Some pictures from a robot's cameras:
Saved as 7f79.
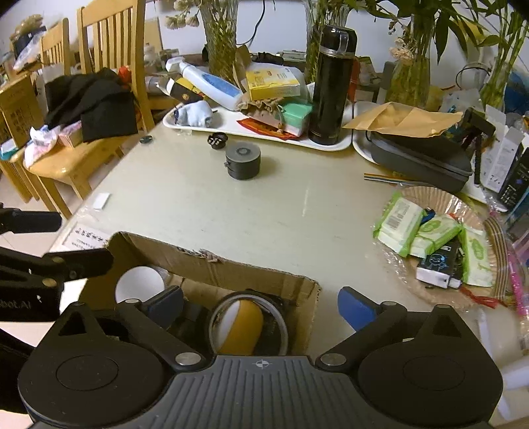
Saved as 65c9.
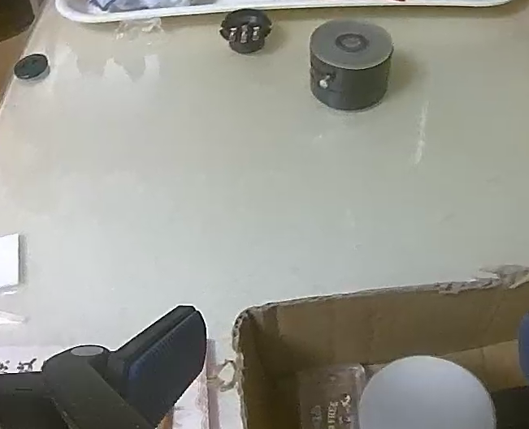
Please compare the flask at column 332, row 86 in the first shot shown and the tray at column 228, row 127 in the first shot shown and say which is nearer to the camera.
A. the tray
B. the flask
B
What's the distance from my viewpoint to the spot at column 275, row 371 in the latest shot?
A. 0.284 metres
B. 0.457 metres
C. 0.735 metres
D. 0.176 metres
A
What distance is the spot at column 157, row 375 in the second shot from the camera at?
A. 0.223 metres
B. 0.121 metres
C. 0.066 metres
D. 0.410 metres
B
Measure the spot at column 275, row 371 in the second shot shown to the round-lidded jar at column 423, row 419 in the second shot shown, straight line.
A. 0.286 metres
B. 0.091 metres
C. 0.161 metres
B
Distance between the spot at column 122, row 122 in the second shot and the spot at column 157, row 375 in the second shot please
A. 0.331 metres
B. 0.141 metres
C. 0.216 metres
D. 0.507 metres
A
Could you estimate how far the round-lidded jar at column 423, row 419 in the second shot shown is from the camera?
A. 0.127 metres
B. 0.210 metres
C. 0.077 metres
B
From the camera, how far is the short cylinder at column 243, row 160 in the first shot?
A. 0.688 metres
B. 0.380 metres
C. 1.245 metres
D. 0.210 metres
B
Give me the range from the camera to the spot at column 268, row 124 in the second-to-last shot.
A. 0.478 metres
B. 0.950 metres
A
